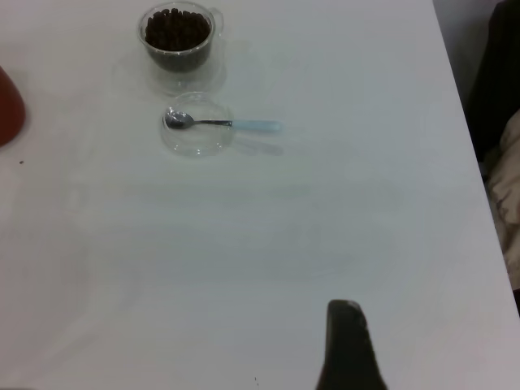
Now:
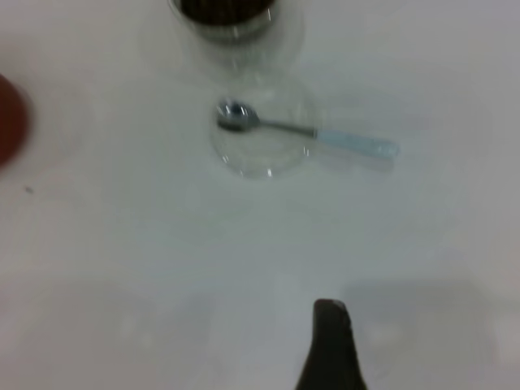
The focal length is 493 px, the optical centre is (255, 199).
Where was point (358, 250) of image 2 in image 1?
[260, 197]
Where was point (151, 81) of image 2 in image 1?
[119, 99]
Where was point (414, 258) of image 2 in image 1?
[297, 201]
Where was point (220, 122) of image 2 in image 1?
[167, 120]
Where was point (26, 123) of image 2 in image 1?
[25, 117]
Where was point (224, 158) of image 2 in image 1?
[169, 143]
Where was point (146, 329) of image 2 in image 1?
[104, 249]
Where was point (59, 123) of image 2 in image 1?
[49, 121]
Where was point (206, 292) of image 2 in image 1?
[151, 225]
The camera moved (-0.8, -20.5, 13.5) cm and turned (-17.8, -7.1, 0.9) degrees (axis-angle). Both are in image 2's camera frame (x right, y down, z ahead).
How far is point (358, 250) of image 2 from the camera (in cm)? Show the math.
In image 1: (260, 197)
Lens distortion: small
Corrected for the turn = (260, 197) rotated by (17.8, 7.1, -0.9) degrees = (323, 37)
Shift in y = 37 - 250 = -213 px
Pixels from centre = 37 - 199 = -162 px
Depth = (focal length × move down - pixels from centre × move ahead) / shift = (493 × (-20.5) - (-162) × 13.5) / (-213) = (-10106.5 - (-2187)) / (-213) = -7919.5 / (-213) = 37.2 cm
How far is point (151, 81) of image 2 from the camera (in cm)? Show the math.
In image 1: (119, 99)
Lens distortion: small
Corrected for the turn = (119, 99) rotated by (17.8, 7.1, -0.9) degrees = (168, -70)
Shift in y = -70 - 81 = -151 px
Pixels from centre = -70 - 199 = -269 px
Depth = (focal length × move down - pixels from centre × move ahead) / shift = (493 × (-20.5) - (-269) × 13.5) / (-151) = (-10106.5 - (-3631.5)) / (-151) = -6475 / (-151) = 42.9 cm
